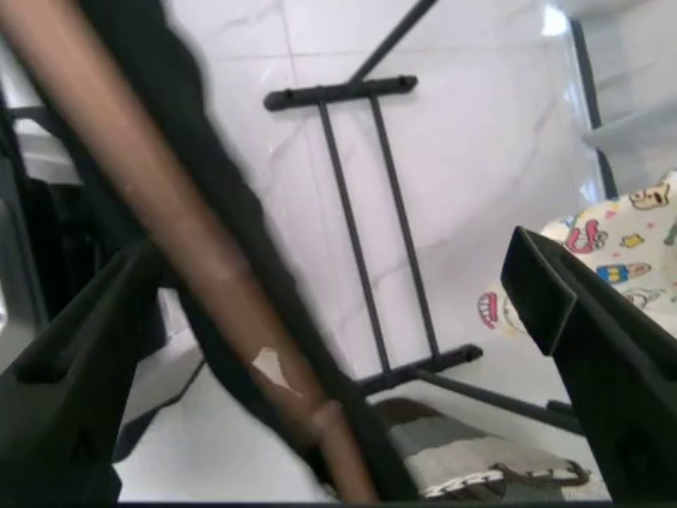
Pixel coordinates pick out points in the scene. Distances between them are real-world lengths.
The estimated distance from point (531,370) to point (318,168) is 2.6 feet.
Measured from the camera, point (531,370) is 4.2 feet away.
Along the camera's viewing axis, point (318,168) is 3.6 feet out.
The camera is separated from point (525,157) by 4.3 feet.
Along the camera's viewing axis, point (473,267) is 4.0 feet out.
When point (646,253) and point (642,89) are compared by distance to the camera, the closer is point (646,253).
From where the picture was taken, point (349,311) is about 3.6 feet away.
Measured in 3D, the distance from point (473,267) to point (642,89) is 2.2 feet.
